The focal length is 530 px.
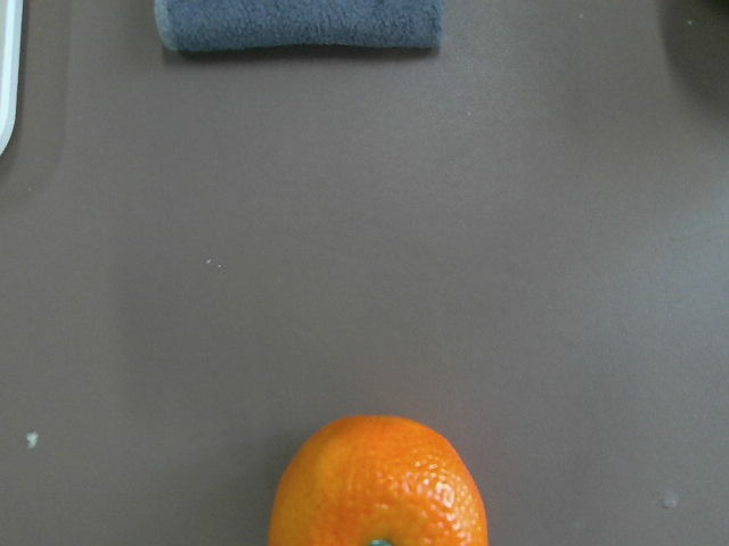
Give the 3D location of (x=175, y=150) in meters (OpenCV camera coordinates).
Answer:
(-0.084, -0.053, 0.232)

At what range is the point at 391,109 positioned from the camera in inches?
9.04

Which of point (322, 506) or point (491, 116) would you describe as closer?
point (322, 506)

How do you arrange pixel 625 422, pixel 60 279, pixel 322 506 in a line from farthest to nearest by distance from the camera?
pixel 60 279, pixel 625 422, pixel 322 506

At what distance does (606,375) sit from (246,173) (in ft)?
0.560

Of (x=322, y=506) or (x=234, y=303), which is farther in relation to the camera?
(x=234, y=303)

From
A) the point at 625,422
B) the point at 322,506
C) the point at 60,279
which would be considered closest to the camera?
the point at 322,506

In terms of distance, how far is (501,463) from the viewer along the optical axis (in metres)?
0.206

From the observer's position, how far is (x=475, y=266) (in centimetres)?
21.8

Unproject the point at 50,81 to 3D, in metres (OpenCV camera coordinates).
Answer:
(-0.144, -0.087, 0.240)

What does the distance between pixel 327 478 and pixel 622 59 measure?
8.21 inches

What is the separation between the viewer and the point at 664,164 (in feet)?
0.721

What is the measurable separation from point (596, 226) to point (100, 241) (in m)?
0.210

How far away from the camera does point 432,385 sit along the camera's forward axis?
0.694 feet

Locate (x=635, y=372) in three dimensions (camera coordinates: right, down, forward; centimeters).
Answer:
(10.6, 4.0, 20.8)

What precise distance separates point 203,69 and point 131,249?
87mm

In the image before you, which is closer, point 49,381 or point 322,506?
point 322,506

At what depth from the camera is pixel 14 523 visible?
0.212 m

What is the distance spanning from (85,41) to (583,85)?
225mm

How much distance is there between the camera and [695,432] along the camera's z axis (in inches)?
8.02

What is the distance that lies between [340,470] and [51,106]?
0.207 meters

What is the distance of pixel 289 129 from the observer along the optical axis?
0.231 meters

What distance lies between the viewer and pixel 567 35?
0.756 ft
